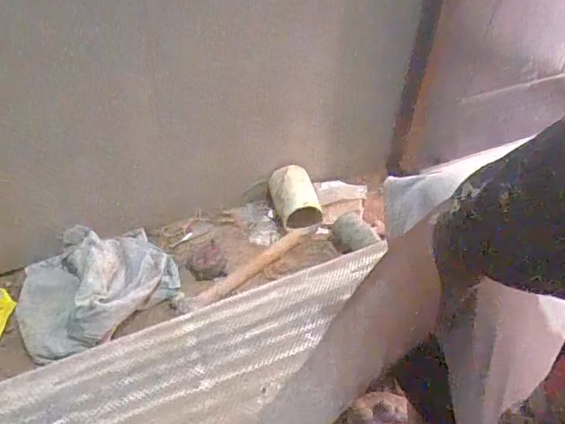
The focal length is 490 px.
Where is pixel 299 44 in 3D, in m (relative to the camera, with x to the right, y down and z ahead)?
(0.026, -0.259, 0.747)

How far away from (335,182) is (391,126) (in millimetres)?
186

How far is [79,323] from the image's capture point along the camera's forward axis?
82.6 centimetres

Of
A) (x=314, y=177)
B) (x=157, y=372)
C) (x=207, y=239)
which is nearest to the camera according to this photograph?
(x=157, y=372)

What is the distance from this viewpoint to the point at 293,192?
3.501 ft

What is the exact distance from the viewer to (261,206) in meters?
1.13

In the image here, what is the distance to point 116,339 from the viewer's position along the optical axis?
2.775 ft

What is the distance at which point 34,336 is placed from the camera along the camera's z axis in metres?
0.86

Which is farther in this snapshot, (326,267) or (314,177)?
(314,177)

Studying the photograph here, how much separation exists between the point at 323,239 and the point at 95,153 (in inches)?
19.86

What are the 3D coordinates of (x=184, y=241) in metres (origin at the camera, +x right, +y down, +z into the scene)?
(-0.204, 0.061, 1.041)

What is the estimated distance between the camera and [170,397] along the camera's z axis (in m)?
0.75

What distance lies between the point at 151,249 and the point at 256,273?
218 mm

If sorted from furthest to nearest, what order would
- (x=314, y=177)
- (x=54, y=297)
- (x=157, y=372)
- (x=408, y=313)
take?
1. (x=314, y=177)
2. (x=54, y=297)
3. (x=157, y=372)
4. (x=408, y=313)

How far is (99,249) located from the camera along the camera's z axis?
91.8cm

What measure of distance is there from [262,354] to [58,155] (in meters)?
0.56

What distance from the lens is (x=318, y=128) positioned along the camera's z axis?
3.533ft

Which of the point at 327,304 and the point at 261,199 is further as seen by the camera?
the point at 261,199

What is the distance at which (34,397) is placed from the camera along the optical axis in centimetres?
77.9

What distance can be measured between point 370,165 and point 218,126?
17.72 inches

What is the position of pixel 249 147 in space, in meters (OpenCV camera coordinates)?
(-0.073, -0.145, 1.089)

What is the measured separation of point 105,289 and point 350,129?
61.7cm

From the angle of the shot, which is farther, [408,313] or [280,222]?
[280,222]
